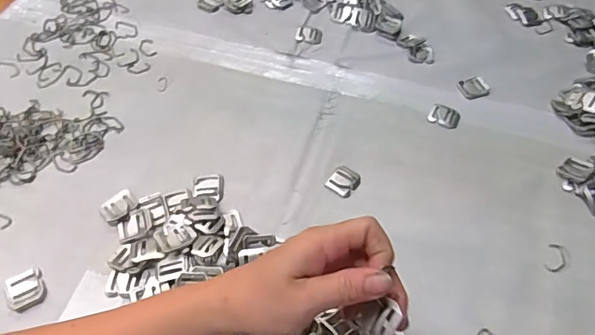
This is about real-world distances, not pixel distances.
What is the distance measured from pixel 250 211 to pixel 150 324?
0.20 metres

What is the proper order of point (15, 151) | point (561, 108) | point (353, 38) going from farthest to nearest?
point (353, 38), point (561, 108), point (15, 151)

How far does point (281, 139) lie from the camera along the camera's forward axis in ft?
1.81

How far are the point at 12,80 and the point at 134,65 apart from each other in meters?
0.15

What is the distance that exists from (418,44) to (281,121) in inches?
9.37

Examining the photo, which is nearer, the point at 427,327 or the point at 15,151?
the point at 427,327

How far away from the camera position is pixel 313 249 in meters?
0.30

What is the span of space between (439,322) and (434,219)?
0.11 metres

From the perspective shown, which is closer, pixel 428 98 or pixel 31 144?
pixel 31 144

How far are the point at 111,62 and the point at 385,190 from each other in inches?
15.28

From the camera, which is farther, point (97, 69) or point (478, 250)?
point (97, 69)

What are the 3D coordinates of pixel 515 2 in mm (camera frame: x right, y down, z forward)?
(332, -251, 739)

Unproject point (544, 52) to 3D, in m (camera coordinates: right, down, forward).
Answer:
(0.346, -0.161, 0.679)

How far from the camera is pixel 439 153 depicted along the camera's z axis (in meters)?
0.55

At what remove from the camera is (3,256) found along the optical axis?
46.1 centimetres

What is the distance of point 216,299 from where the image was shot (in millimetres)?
305

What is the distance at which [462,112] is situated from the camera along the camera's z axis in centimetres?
59.7

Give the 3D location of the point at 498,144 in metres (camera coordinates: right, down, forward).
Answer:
(0.233, -0.027, 0.563)

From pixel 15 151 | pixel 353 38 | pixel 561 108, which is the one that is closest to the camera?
pixel 15 151

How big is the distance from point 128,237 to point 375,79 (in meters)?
0.35

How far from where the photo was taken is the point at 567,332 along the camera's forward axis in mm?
432

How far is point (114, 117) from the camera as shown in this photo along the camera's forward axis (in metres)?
0.57

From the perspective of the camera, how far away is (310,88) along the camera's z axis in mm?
609
